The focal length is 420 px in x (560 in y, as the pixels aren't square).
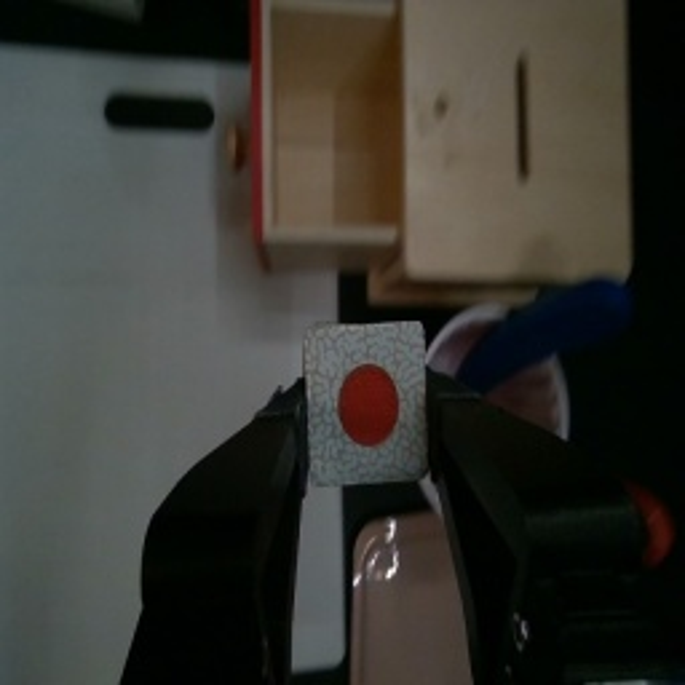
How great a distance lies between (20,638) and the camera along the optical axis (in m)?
0.306

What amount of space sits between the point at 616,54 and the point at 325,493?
327 mm

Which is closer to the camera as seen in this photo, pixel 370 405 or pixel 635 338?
pixel 370 405

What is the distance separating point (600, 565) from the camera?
7.1 centimetres

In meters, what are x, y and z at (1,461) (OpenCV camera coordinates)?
(-0.258, 0.066, 0.310)

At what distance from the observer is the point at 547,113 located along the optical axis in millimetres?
280

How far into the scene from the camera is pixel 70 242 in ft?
1.066

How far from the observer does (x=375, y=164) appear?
35.9 cm

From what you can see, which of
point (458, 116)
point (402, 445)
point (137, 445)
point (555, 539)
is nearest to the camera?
point (555, 539)

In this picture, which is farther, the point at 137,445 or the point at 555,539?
the point at 137,445

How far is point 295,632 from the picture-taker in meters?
0.340

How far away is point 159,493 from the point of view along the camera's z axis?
326mm

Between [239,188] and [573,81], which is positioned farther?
[239,188]

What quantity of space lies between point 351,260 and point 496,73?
0.443 feet

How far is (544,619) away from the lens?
68 millimetres

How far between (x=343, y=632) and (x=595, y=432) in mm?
271

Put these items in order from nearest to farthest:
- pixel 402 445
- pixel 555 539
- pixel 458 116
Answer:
pixel 555 539, pixel 402 445, pixel 458 116

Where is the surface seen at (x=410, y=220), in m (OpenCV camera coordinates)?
(0.041, -0.057, 0.261)

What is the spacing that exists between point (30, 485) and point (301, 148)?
0.942ft

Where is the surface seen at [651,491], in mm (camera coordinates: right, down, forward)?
(299, 108, 405)

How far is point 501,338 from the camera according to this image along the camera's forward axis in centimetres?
25.5

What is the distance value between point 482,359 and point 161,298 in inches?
9.63

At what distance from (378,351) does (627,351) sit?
14.67 inches
